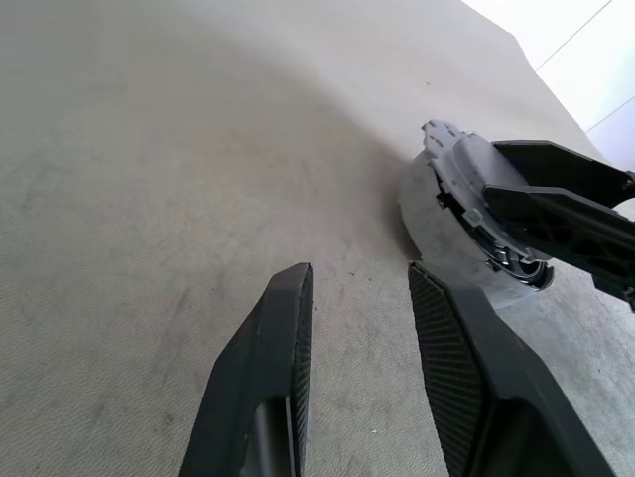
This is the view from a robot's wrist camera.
the spot at 62,147 observed depth - 0.127 m
3D distance between the spot at 62,147 and the spot at 344,290 - 0.111 m
depth at the spot at 37,133 - 0.125 m
nearest to cam (the spot at 335,209|the spot at 44,213) - the spot at 44,213
depth to the spot at 349,274 - 0.162 m
the spot at 291,179 depth estimate - 0.178 m
the spot at 344,290 depth - 0.155 m
